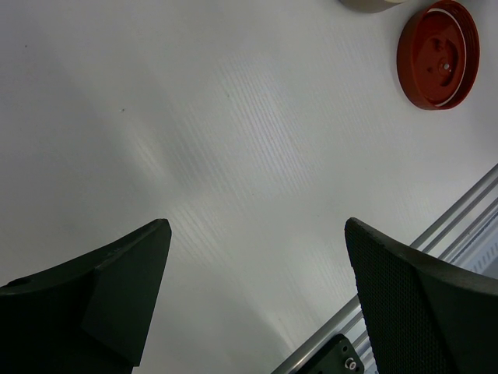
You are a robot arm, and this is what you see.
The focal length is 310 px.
How far do the fingertips need to slide left or right to match up with the thin grey metal strip at [447, 231]?
A. left: 26.4 centimetres B. right: 26.4 centimetres
=> B
The thin grey metal strip at [447, 231] — depth?
A. 85.6 centimetres B. 20.0 centimetres C. 41.3 centimetres
=> C
How far is the red lid beyond where the jaws currently end, along the gripper axis?
A. 26.9 centimetres B. 13.6 centimetres C. 19.1 centimetres
=> A
does the gripper need to shift right to line up with the red lid
A. No B. Yes
=> B
